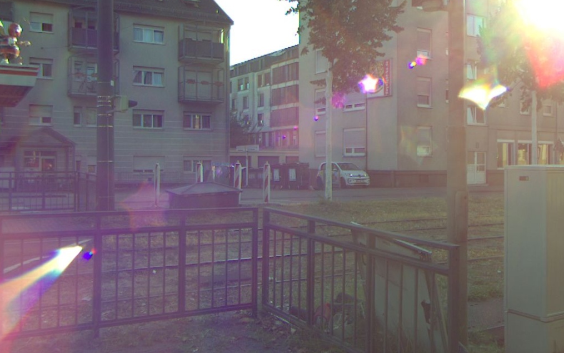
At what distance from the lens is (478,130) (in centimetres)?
3491

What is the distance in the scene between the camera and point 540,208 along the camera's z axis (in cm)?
385

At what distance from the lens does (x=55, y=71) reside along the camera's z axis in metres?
35.0

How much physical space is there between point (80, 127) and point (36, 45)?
18.8 ft

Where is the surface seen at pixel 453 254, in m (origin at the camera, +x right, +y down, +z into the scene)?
(2.58, 1.13, 8.55)

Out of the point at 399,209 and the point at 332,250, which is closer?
the point at 332,250

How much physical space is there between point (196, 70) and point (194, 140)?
5.07 m

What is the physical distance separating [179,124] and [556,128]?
26667 millimetres

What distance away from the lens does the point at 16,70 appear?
70.8 ft

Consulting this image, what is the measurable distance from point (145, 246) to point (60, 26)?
31.2m

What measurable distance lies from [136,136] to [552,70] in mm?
26429

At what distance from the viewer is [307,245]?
9.21m

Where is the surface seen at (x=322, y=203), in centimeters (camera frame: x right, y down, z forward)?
(108, 70, 1522)

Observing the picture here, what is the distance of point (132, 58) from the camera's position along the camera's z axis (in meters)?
37.6

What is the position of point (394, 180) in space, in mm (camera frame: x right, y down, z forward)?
(6209, 229, 31120)

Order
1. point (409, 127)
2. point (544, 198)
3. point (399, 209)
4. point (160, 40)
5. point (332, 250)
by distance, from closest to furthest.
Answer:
point (544, 198), point (332, 250), point (399, 209), point (409, 127), point (160, 40)

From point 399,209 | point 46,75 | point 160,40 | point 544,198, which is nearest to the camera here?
point 544,198

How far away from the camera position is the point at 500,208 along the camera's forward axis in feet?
13.4

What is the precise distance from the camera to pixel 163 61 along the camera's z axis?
38814 millimetres

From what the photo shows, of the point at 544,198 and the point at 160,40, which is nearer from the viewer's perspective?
the point at 544,198

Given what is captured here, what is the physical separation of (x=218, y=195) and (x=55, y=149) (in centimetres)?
2591

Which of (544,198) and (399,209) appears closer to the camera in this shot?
(544,198)

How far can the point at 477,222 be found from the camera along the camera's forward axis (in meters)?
12.6
